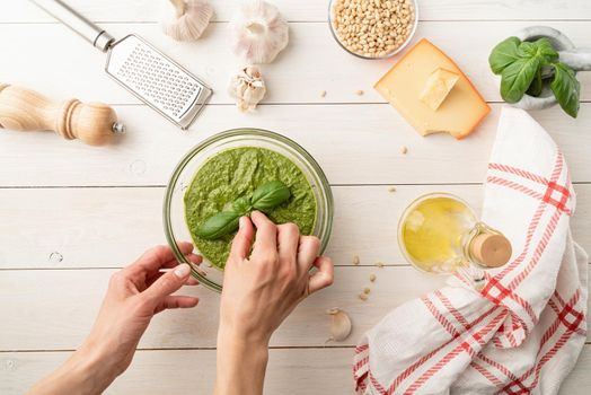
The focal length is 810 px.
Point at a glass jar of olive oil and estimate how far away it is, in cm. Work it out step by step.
Location: (449, 236)
Endpoints: (399, 222), (510, 254)
Apparent size = √((510 - 399)² + (254 - 222)²) = 116 px
True size ≈ 12.6 cm
Depth = focal length × true size / apparent size = 810 × 12.6 / 116 = 88.0 cm
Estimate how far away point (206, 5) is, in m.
0.897
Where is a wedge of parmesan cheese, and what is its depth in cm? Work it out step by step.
Location: (413, 88)
Endpoints: (393, 67), (477, 124)
Apparent size = √((477 - 393)² + (124 - 67)²) = 102 px
True size ≈ 11.4 cm
Depth = focal length × true size / apparent size = 810 × 11.4 / 102 = 90.5 cm
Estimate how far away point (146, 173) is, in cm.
91.5
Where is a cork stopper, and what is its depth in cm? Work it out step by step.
Location: (491, 249)
Endpoints: (470, 245), (510, 254)
Apparent size = √((510 - 470)² + (254 - 245)²) = 41 px
True size ≈ 3.9 cm
Depth = focal length × true size / apparent size = 810 × 3.9 / 41 = 77.0 cm
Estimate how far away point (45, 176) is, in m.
0.916
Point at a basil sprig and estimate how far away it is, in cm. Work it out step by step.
Location: (244, 208)
Endpoints: (199, 236), (287, 185)
Apparent size = √((287 - 199)² + (236 - 185)²) = 102 px
True size ≈ 10.1 cm
Depth = focal length × true size / apparent size = 810 × 10.1 / 102 = 80.2 cm
